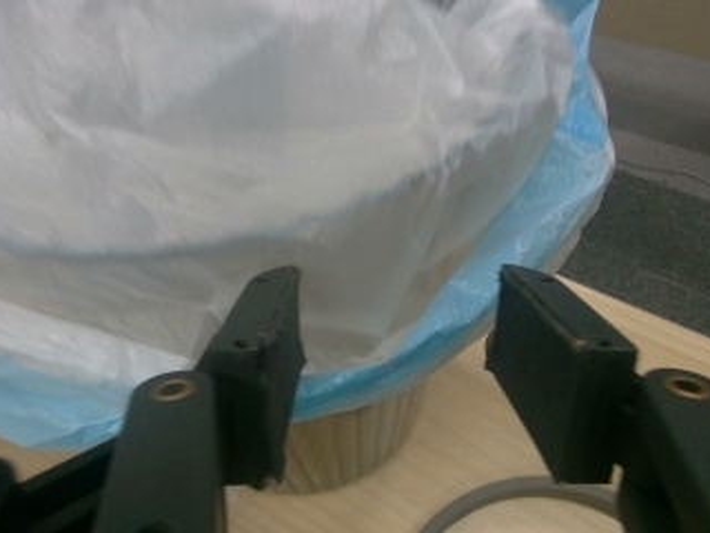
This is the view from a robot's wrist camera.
Say the depth of the bin seen at <362, 443>. Give it in centimetres. The camera is 27.1 centimeters from the bin seen at <362, 443>.
Distance of point <680, 329> from the lens? Give it in centimetres. Roughly 36.4 centimeters from the viewpoint.
Quick one: point <646, 307> nearer the lens than point <464, 396>? no
